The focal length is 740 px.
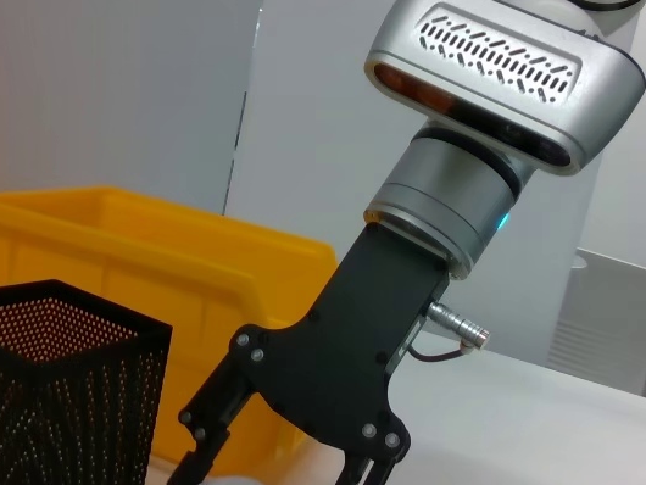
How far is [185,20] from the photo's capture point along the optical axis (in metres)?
0.705

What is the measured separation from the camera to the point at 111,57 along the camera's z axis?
2.018 ft

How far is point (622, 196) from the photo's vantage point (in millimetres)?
2128

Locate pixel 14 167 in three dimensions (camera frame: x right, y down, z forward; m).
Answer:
(-0.225, -0.055, 0.541)

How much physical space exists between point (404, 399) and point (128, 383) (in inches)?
13.53

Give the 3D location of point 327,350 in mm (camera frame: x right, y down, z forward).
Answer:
(2, 42, 288)

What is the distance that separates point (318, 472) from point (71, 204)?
0.246 metres

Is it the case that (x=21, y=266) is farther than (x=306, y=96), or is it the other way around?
(x=306, y=96)

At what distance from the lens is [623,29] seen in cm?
79.6

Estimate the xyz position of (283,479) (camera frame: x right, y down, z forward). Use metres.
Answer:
(-0.023, 0.138, 0.435)

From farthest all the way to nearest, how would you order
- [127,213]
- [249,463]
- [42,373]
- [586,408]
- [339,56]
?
[339,56] > [586,408] > [127,213] > [249,463] > [42,373]

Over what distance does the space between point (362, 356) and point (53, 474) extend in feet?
0.399

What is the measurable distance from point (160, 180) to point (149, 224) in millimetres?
202

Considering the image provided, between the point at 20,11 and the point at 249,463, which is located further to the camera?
the point at 20,11

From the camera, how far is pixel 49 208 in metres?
0.490

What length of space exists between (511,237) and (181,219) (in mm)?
443

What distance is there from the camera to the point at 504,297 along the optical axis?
0.857 metres

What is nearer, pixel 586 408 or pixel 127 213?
pixel 127 213

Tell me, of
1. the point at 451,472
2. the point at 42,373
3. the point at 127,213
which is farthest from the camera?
the point at 127,213

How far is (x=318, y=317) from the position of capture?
0.962 feet

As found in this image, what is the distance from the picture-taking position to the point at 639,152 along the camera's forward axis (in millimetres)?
2095

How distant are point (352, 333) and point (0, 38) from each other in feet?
1.167

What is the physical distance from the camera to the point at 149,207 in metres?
0.545
